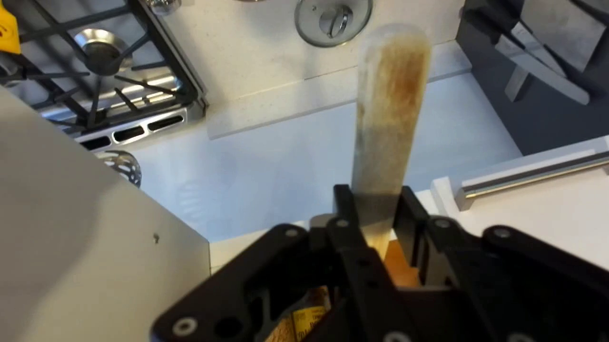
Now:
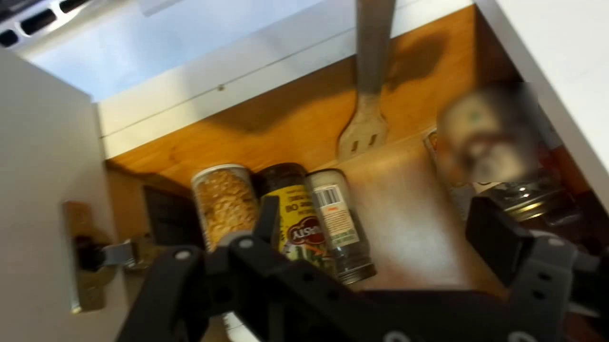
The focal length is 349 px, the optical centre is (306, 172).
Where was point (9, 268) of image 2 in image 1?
out of view
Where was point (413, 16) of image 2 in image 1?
hidden
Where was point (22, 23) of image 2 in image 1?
[115, 132]
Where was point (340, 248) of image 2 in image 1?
out of view
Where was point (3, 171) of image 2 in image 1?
hidden
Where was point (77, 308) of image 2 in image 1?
out of view
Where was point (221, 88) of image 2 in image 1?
hidden
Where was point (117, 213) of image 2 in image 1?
hidden
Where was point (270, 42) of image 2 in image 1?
hidden
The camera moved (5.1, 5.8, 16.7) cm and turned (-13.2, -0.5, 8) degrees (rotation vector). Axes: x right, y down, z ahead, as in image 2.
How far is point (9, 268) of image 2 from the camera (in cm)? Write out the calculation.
In image 1: out of view, so can't triangulate
Estimated depth ≈ 15.7 cm
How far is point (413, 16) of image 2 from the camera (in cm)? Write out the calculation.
In image 1: hidden, so can't triangulate
Estimated depth ≈ 22.9 cm
